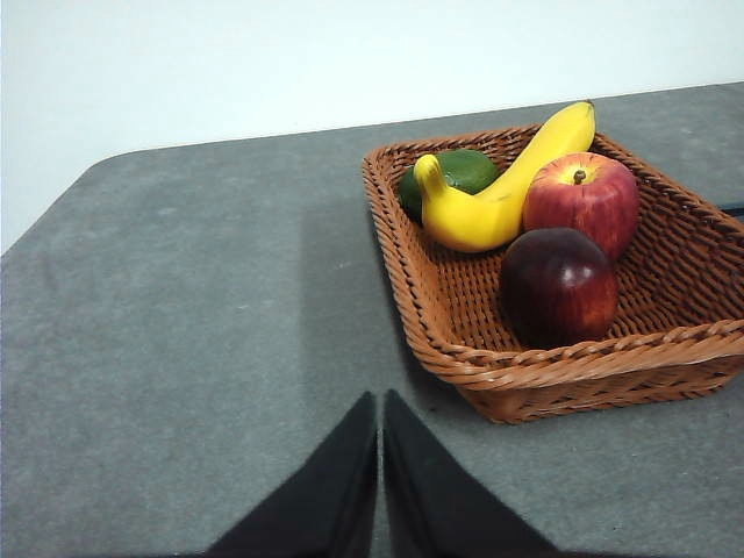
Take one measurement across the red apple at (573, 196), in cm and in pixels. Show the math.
Real span ~ 6.7 cm
Edges: (533, 182), (638, 219)
Apparent span = sqrt((638 - 533)**2 + (219 - 182)**2) = 111 px
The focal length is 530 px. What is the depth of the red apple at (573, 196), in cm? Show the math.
Depth = focal length * real span / apparent span = 530 * 6.7 / 111 = 32.0 cm
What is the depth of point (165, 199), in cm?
54.2
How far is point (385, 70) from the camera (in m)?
0.667
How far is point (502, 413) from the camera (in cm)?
24.8
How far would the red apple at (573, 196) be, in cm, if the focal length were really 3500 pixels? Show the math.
Depth = focal length * real span / apparent span = 3500 * 6.7 / 111 = 211.3 cm
